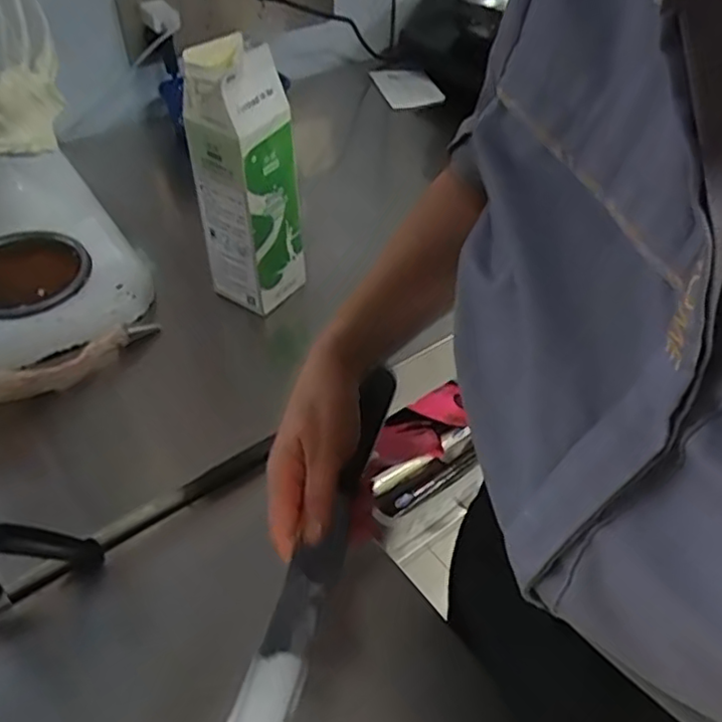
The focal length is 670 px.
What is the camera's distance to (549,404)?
24.2 cm

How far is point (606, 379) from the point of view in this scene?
0.227 m

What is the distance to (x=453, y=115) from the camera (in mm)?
1195

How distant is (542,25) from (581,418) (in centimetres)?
15.3

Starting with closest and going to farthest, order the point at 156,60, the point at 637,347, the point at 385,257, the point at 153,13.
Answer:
the point at 637,347, the point at 385,257, the point at 153,13, the point at 156,60

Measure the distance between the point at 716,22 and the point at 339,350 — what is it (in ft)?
0.928

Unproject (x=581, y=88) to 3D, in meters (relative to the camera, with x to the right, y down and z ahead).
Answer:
(0.080, -0.099, 0.243)

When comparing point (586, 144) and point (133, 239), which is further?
point (133, 239)

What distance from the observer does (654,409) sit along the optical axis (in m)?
0.210

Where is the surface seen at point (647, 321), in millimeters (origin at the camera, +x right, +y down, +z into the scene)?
(94, -13, 219)

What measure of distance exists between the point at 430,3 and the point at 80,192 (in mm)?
763

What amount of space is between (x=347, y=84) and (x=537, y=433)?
1.092m

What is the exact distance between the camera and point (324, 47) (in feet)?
3.679

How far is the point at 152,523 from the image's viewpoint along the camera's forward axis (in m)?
0.543

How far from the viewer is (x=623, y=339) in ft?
0.737

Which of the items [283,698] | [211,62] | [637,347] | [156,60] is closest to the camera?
[637,347]

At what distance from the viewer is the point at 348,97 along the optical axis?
3.977 feet

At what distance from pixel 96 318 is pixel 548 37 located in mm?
548

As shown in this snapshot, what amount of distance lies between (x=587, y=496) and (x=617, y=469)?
0.015 meters

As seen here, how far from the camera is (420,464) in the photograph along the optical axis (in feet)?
3.917

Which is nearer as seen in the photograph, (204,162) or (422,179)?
(204,162)

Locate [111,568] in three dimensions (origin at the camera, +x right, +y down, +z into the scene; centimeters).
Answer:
(-19.8, 16.5, 53.0)

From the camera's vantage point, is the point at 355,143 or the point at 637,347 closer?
the point at 637,347
